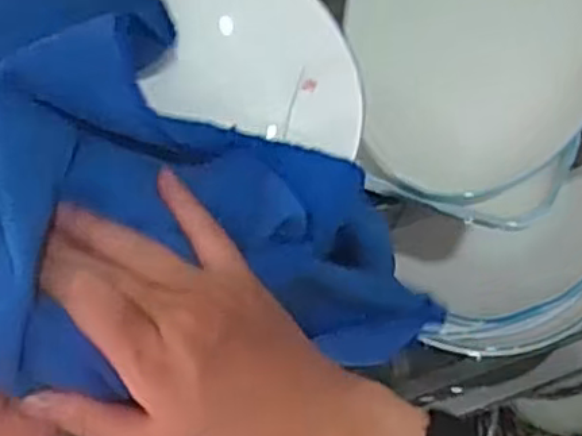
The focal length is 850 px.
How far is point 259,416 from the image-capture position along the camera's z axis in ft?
1.171

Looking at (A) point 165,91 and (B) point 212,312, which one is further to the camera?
(A) point 165,91

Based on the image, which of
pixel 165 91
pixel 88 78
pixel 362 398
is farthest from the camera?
pixel 165 91

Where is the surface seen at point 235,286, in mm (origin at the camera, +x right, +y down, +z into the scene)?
(-24, 31, 391)

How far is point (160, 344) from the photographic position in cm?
36.1

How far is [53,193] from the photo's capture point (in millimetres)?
392

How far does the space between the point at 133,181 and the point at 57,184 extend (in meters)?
0.037

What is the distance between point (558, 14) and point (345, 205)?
256mm

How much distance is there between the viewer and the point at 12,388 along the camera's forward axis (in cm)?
37.1

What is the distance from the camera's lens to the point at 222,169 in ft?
1.396

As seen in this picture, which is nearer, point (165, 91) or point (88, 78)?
point (88, 78)

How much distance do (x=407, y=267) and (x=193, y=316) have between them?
18.92 inches

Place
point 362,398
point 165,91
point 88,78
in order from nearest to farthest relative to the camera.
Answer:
point 362,398 < point 88,78 < point 165,91

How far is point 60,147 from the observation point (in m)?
0.404

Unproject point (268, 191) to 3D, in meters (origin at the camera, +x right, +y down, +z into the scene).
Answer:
(-0.011, -0.014, 0.421)

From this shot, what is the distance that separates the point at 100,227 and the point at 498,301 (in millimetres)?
494

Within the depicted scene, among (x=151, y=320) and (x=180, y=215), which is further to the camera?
(x=180, y=215)

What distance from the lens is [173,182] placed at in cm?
41.6

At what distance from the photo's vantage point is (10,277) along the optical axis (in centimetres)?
35.1

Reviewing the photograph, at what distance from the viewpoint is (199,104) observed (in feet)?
1.584

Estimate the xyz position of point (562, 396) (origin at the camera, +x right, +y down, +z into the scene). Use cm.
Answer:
(36.4, 23.8, 112.4)

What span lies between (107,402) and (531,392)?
88.2cm

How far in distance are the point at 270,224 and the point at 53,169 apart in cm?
10.2
